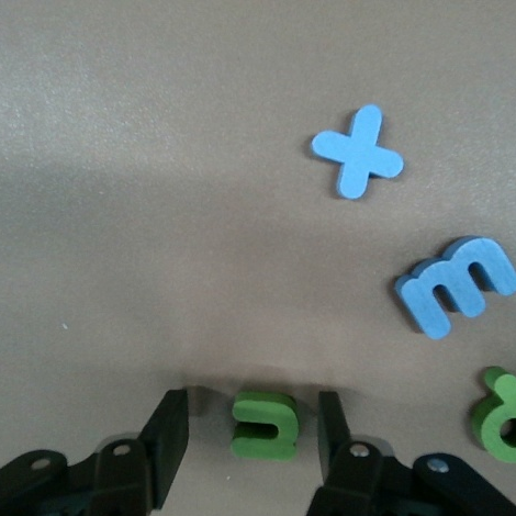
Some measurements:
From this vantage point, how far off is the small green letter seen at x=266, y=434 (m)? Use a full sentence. The small green letter seen at x=266, y=434 is at a depth of 0.155 m.
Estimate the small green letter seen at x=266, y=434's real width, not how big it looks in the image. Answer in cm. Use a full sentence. The true width of the small green letter seen at x=266, y=434 is 2.3 cm.
